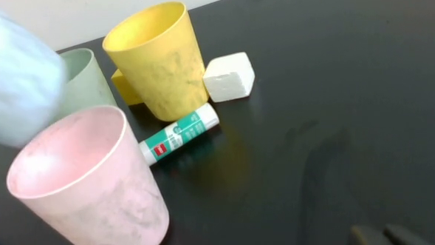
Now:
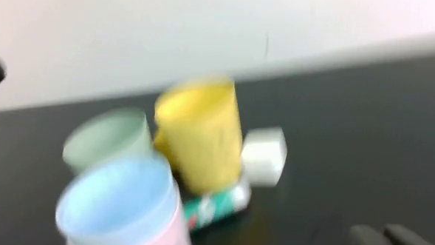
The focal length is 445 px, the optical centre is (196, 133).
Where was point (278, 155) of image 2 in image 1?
[246, 68]
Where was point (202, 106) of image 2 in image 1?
[156, 29]
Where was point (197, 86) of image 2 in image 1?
[147, 8]
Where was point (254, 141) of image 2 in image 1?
[218, 59]
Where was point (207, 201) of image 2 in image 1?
[172, 126]
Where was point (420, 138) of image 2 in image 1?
[396, 26]
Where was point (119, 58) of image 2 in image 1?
[73, 1]
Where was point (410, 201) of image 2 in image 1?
[389, 92]
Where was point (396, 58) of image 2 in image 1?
out of view
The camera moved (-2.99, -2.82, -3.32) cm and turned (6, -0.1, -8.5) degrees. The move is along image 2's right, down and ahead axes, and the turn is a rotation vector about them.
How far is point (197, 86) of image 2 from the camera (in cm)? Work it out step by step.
Same point in image 1: (147, 8)
Lens distortion: small
Corrected for the turn = (147, 8) rotated by (-6, 0.1, 8.5) degrees = (164, 51)
Disparity in y = 51 − 86 = -35 px
Pixels from centre = 51 − 133 = -82 px
Depth = (focal length × move down − pixels from centre × move ahead) ÷ disparity = (445 × (-2.82) − (-82) × (-3.32)) ÷ (-35) = (-1254.9 − 272.24) ÷ (-35) = -1527.14 ÷ (-35) = 43.6 cm
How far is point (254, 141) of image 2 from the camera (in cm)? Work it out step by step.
Same point in image 1: (218, 59)
Lens distortion: small
Corrected for the turn = (218, 59) rotated by (-6, 0.1, 8.5) degrees = (226, 110)
Disparity in y = 110 − 141 = -31 px
Pixels from centre = 110 − 133 = -23 px
Depth = (focal length × move down − pixels from centre × move ahead) ÷ disparity = (445 × (-2.82) − (-23) × (-3.32)) ÷ (-31) = (-1254.9 − 76.36) ÷ (-31) = -1331.26 ÷ (-31) = 42.9 cm
